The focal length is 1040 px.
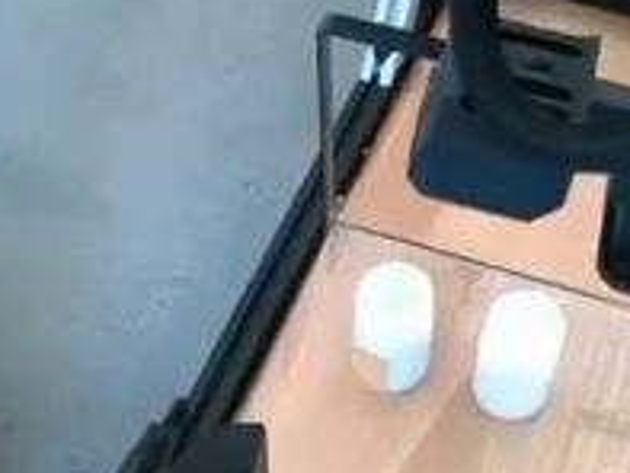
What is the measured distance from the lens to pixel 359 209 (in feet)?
1.88

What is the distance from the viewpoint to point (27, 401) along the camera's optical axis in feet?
4.94

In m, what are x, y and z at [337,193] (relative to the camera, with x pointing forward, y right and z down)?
(0.573, 0.013, -0.023)

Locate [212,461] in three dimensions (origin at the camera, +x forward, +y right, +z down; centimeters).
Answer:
(9.2, -0.9, 2.0)

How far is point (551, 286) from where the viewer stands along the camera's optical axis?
19.07 inches

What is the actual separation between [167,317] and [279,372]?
112.8 centimetres

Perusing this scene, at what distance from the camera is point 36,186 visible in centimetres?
172.3

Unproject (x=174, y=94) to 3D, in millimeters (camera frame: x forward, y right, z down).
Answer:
(1825, -241, -245)

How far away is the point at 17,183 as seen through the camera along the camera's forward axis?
1.73 m

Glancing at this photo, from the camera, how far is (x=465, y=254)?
55.0cm

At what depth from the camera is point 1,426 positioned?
4.865 feet

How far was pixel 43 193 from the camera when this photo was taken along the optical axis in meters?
1.71

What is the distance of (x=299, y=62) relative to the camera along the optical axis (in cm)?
186.3
